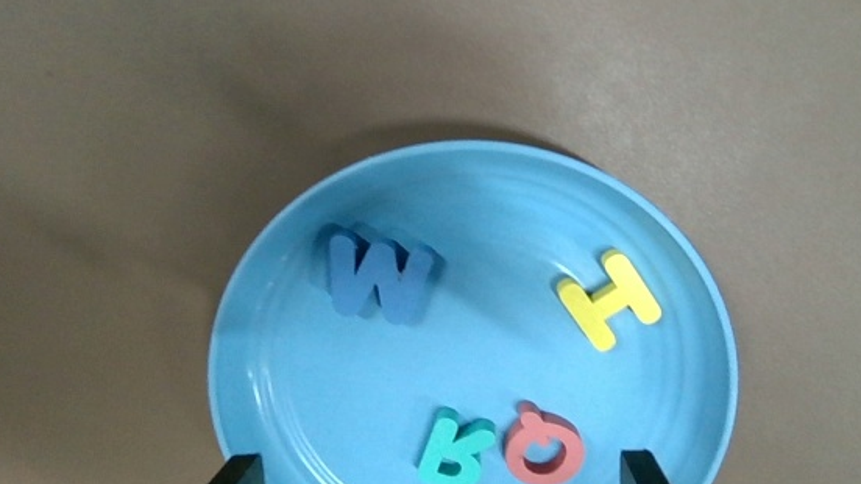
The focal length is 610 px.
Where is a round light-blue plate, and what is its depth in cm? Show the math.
Position in the image: (295, 380)
Opposite edges: (208, 376), (736, 376)
Apparent span = 736 - 208 = 528 px
Real span ~ 19.4 cm
Depth = focal length * real span / apparent span = 610 * 19.4 / 528 = 22.4 cm
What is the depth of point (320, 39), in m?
0.213
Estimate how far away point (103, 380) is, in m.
0.249
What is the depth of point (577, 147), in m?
0.223
